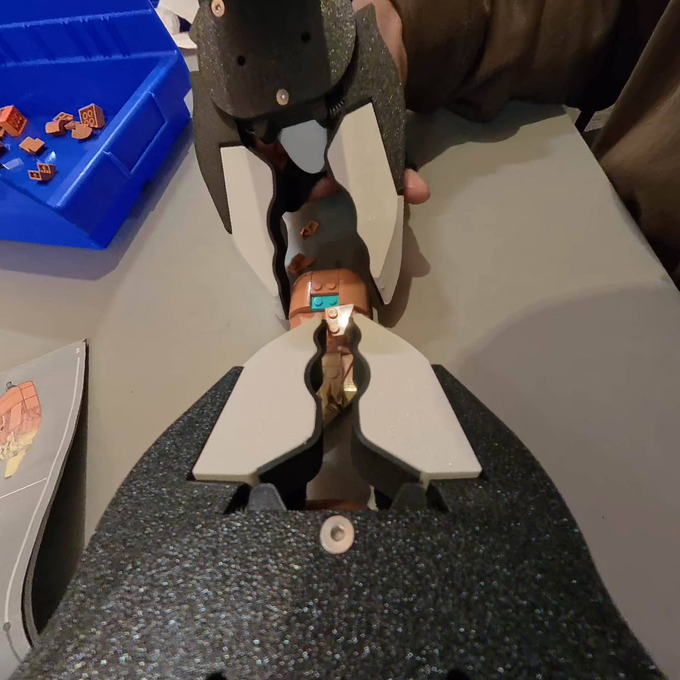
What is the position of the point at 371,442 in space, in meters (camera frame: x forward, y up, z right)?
(0.070, -0.025, 0.008)

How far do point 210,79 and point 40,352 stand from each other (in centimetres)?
22.1

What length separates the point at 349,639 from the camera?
3.9 cm

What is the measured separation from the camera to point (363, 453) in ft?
0.234

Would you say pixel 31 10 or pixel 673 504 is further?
pixel 31 10

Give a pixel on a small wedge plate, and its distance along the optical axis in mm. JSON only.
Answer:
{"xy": [334, 319], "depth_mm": 147}

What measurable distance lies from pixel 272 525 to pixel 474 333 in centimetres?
15.8

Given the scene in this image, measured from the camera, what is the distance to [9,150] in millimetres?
330

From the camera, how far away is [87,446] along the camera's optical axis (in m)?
0.176

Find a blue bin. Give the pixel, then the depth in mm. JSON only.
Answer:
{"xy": [110, 176], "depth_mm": 225}

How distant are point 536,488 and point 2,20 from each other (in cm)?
54.1

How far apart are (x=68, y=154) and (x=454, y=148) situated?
0.400m

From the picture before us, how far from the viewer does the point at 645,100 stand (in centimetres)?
18.2

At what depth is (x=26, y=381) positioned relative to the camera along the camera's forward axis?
0.199 metres

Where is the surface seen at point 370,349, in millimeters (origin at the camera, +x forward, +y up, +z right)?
(103, -3, 11)

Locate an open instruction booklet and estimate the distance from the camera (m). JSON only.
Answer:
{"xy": [37, 423], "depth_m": 0.181}

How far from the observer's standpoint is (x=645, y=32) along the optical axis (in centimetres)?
19.6

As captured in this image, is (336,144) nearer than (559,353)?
Yes

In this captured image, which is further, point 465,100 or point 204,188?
point 204,188

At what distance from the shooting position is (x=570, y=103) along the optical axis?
233 millimetres
